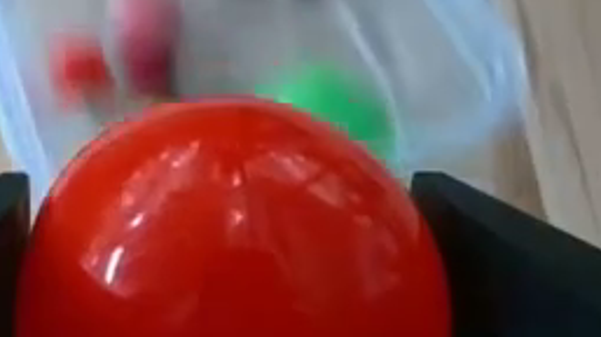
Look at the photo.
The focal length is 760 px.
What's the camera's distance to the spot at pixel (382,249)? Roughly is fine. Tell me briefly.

It's 9 centimetres away.

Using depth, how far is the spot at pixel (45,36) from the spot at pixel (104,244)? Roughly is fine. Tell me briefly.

It comes to 28 centimetres.

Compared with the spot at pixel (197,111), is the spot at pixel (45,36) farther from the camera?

Yes

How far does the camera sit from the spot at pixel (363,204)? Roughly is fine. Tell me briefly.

Somewhere near 9 centimetres.

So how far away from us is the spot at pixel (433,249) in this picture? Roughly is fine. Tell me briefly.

Close to 10 centimetres.

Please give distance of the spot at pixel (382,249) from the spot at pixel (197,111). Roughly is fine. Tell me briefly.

They're about 3 centimetres apart.

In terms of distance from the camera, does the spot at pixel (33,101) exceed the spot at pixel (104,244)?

Yes

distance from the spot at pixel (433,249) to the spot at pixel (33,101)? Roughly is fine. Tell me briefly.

That's roughly 27 centimetres.

